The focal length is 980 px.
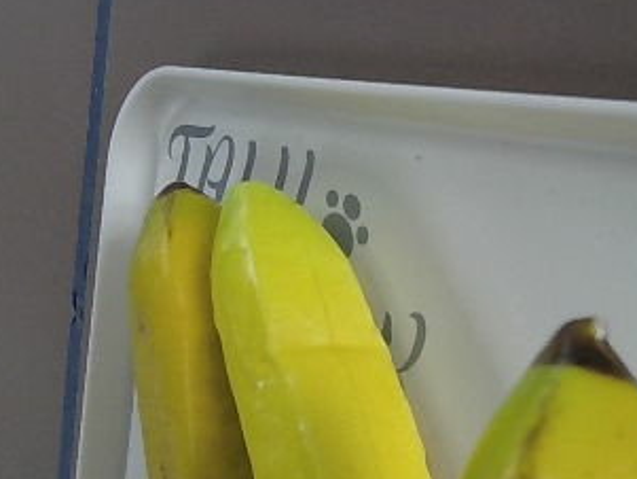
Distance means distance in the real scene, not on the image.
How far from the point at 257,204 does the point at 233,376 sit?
45mm

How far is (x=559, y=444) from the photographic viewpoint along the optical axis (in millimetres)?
126

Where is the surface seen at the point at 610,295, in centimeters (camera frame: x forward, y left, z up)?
(19.8, -6.0, -1.2)

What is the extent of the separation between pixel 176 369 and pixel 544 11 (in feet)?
0.432

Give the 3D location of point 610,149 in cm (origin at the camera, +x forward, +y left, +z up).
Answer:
(19.8, -6.0, 1.9)

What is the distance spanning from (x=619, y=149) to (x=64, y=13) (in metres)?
0.278

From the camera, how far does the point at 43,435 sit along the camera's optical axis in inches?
16.40

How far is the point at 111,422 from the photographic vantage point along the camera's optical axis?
35.7 cm

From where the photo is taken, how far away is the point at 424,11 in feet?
0.805

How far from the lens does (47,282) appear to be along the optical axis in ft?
1.370

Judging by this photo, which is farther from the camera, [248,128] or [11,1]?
[11,1]

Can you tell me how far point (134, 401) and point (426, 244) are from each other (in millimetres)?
152

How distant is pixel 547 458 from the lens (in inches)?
4.92

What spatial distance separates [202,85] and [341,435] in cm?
13.3

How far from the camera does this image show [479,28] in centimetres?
23.1

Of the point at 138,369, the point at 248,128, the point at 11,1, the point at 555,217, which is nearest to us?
the point at 555,217

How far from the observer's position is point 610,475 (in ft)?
0.402

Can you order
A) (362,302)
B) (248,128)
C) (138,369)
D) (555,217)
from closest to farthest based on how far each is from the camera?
(555,217)
(362,302)
(138,369)
(248,128)

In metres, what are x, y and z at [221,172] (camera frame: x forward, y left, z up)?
(0.315, 0.030, 0.021)

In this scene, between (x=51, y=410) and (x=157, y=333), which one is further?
(x=51, y=410)

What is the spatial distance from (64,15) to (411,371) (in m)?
0.238

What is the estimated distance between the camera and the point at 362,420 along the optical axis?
0.754ft
